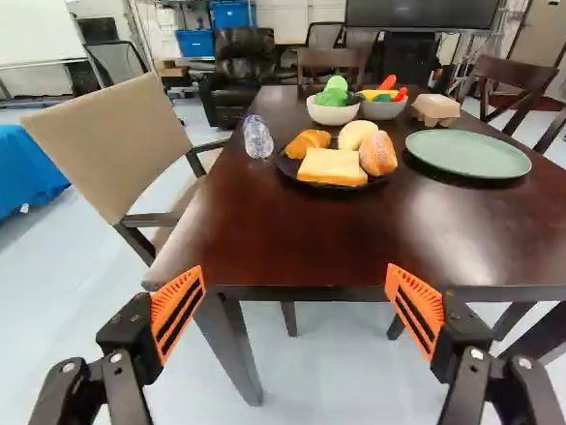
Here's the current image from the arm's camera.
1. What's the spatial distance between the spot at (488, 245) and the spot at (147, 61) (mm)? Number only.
4765
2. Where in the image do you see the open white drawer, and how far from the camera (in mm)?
No open white drawer in view.
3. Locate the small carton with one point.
(435, 109)
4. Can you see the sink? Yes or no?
No.
